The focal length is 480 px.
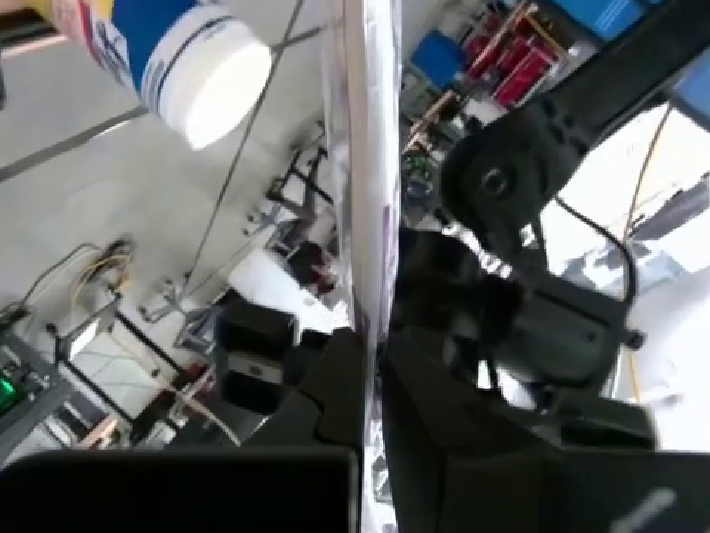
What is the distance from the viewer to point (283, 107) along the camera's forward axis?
3.923m

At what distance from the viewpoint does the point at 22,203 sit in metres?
2.026

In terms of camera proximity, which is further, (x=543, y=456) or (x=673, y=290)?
(x=673, y=290)

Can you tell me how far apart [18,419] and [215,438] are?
1.332m

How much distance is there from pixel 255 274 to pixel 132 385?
128.83 inches

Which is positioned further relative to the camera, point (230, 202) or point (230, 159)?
point (230, 202)

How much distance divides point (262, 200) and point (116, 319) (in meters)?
2.244

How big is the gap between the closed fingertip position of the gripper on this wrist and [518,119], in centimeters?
20.1

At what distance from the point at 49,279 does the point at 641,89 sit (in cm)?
309.7

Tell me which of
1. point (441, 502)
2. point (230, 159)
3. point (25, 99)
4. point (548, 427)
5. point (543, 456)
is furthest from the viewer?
point (230, 159)

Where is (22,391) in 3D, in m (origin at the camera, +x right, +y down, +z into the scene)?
(-1.708, 0.643, 2.347)

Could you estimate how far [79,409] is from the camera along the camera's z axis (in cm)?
259.2

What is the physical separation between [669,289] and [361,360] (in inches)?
154.23

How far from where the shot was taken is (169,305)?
5.153 metres

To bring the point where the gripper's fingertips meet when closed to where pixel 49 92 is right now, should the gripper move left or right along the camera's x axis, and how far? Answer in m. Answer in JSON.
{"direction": "left", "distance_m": 1.155}

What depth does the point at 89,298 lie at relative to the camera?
3.363 m

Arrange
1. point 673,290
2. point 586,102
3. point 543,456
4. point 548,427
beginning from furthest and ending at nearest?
point 673,290 > point 586,102 > point 548,427 > point 543,456

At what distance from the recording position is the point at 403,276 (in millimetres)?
267

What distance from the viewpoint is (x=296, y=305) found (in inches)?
256.08

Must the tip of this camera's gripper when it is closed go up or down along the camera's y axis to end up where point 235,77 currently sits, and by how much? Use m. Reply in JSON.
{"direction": "up", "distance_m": 0.174}

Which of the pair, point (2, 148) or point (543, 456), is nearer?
point (543, 456)

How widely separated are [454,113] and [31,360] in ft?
16.371

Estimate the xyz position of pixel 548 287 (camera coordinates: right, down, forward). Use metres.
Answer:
(0.109, 0.012, 0.281)

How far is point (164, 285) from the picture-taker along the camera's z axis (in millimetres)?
4623

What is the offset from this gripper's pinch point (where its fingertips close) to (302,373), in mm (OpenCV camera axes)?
(-26, 27, 98)

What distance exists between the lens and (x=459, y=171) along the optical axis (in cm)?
26.6

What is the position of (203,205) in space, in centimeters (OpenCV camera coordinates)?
(-127.9, -51.7, 397.5)
